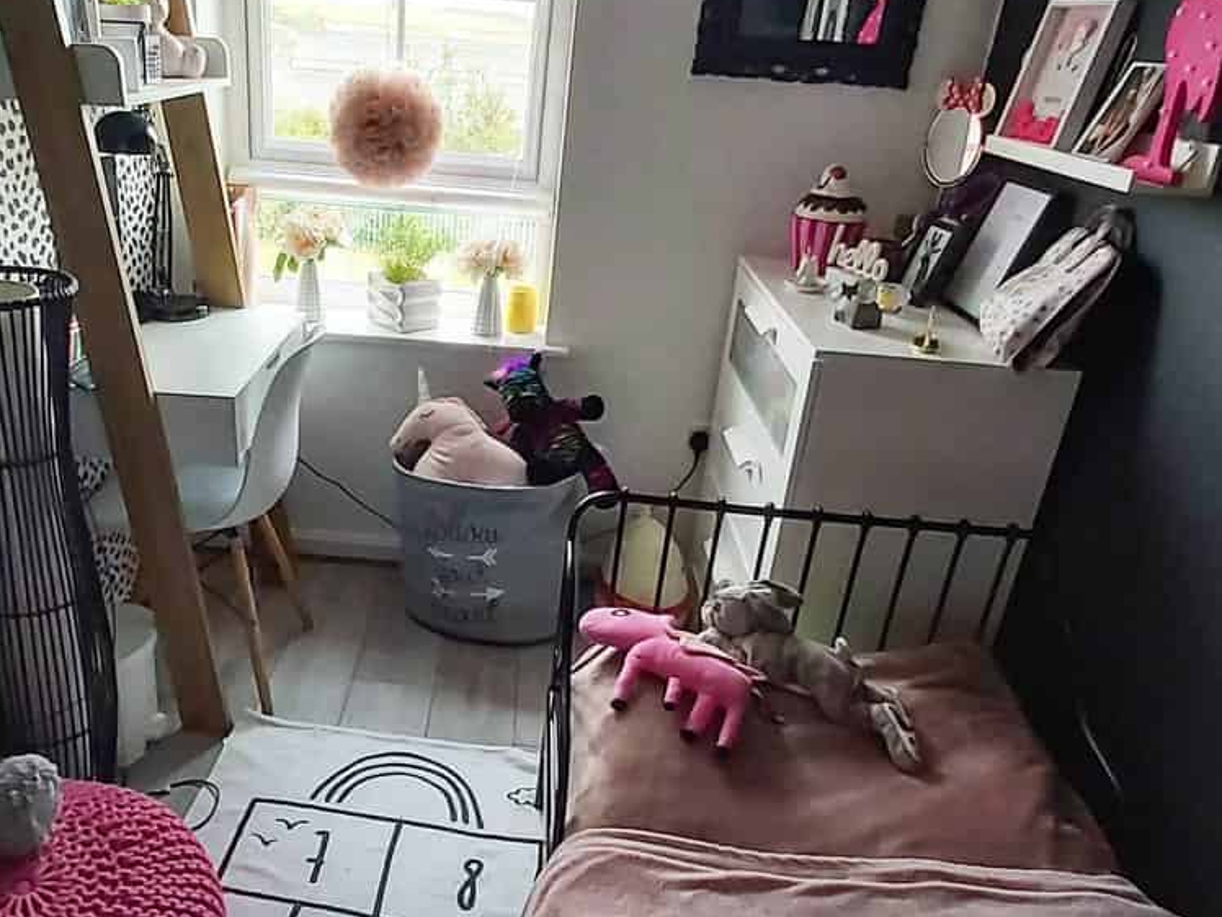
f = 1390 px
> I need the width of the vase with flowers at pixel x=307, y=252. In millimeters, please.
I'd say 142 mm.
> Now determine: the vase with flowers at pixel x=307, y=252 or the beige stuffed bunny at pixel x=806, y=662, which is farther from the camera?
The vase with flowers is the farther one.
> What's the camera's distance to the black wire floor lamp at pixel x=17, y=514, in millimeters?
The depth is 1966 mm.
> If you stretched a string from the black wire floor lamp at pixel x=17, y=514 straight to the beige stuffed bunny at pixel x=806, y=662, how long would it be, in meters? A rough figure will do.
Close to 1.12 m.
